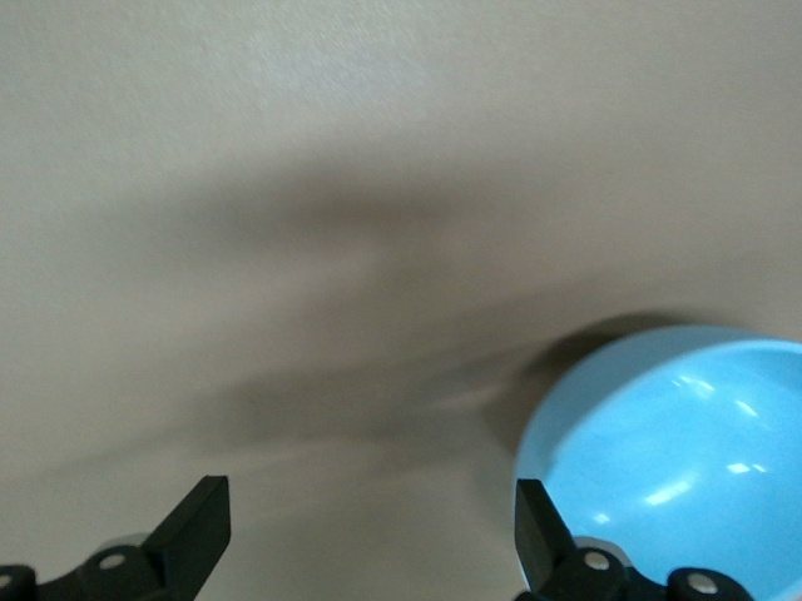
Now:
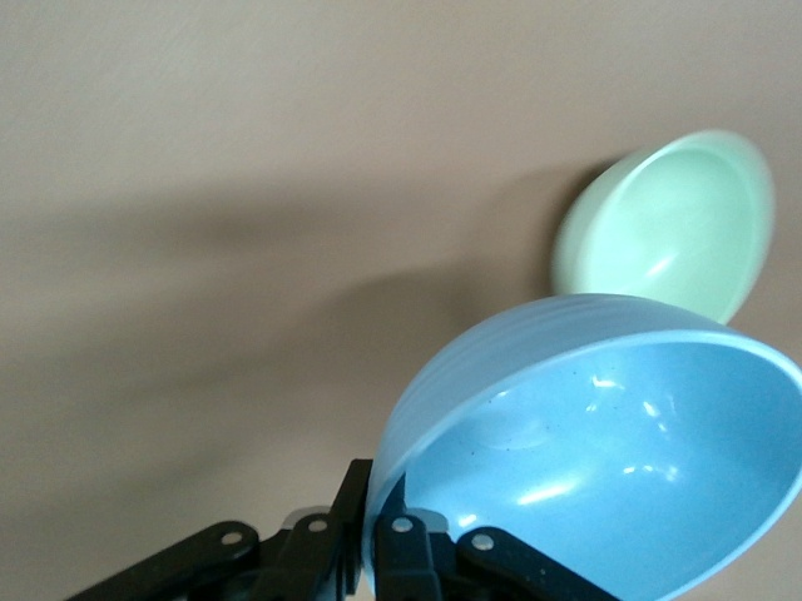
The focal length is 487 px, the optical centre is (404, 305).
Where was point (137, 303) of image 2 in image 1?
[588, 218]
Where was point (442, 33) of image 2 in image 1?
out of view
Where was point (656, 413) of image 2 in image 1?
moved
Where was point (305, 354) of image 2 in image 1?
[776, 283]
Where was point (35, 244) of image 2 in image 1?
[488, 145]
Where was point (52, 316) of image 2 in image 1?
[493, 239]
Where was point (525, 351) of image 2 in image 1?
moved
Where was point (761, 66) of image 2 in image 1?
out of view
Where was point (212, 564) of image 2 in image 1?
on the gripper
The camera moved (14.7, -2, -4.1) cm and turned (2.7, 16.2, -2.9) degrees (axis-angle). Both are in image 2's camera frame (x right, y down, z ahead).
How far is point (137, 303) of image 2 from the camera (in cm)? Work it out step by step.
In image 1: (588, 218)
Lens distortion: small
With the camera's turn undone = (588, 218) rotated by (-2.7, -16.2, 2.9) degrees = (445, 252)
Disparity in x = 445 - 137 = 308 px
Pixels from centre = 445 - 404 = 41 px
Depth = (focal length × move right - pixels from centre × move ahead) / disparity = (487 × 14.7 - 41 × (-4.1)) / 308 = (7158.9 - (-168.1)) / 308 = 7327 / 308 = 23.8 cm
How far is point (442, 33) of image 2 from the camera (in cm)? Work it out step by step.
In image 1: out of view, so can't triangulate
Depth ≈ 24.4 cm
